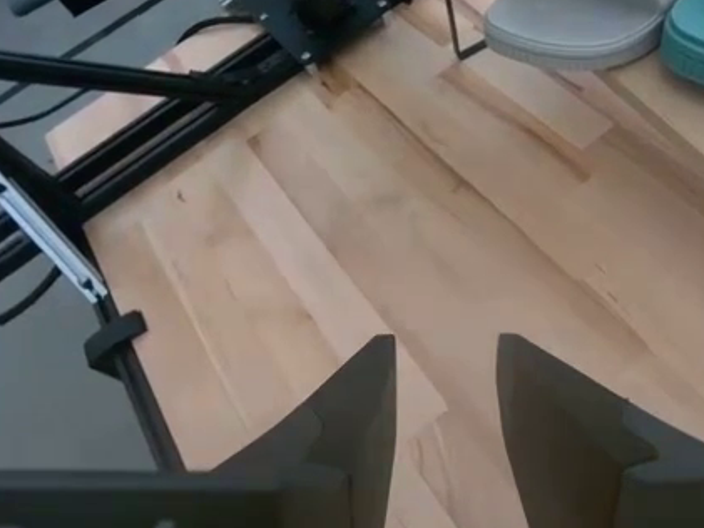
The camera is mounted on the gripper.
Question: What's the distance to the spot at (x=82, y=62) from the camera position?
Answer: ~51.5 centimeters

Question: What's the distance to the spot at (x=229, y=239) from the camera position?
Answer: ~54.8 centimeters

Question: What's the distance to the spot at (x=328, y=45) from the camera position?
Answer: ~60.9 centimeters

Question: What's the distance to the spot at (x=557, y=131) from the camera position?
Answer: ~47.9 centimeters

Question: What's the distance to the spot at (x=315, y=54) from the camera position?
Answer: ~60.7 centimeters

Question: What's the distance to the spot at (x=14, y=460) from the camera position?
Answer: ~147.1 centimeters

